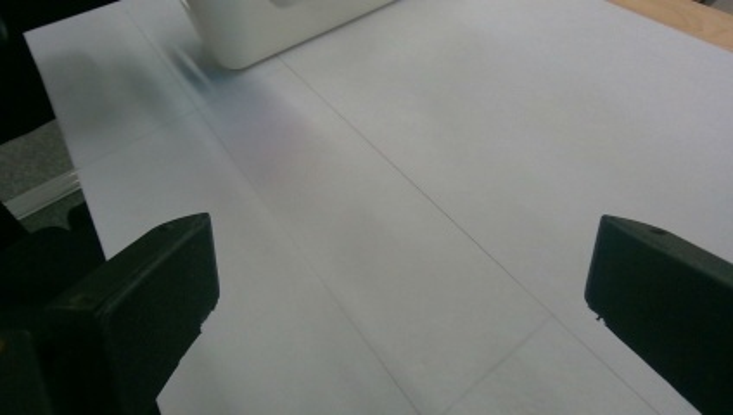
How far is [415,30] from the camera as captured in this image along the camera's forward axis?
37.5cm

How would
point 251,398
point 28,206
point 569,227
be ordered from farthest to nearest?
point 28,206, point 569,227, point 251,398

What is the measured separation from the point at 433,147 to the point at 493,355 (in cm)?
15.3

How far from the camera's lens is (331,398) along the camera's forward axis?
0.648 feet

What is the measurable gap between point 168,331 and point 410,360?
160mm

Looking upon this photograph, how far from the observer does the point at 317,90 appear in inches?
13.21

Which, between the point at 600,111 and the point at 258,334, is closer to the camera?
the point at 258,334

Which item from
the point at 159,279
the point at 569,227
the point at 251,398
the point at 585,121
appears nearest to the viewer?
the point at 159,279

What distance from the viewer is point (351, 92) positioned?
331 mm

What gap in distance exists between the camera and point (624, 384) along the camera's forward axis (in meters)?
0.190

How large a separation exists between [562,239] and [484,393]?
10.8 cm

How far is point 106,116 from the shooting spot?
1.112 feet

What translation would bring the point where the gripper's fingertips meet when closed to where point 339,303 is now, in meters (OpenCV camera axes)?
(-0.025, 0.051, 0.113)

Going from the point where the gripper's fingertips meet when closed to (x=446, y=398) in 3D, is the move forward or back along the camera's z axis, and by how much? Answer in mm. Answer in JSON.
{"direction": "forward", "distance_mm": 81}

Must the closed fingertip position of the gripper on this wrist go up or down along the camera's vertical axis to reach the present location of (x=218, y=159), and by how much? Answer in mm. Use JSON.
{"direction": "up", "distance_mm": 44}

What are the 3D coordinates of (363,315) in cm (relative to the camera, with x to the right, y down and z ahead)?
(-0.1, 6.4, 22.1)

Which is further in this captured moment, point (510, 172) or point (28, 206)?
point (28, 206)

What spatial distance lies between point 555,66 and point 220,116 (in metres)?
0.298

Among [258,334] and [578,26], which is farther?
[578,26]

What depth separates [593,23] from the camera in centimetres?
36.1

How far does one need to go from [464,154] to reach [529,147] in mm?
50

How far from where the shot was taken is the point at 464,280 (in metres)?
0.227

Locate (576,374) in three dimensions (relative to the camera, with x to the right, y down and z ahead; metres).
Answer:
(0.110, 0.087, 0.194)

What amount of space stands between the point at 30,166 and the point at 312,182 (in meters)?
1.653

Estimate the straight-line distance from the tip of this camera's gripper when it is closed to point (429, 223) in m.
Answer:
0.143

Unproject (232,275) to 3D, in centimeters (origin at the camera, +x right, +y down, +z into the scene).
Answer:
(-8.6, 4.4, 24.2)

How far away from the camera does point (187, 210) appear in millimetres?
274
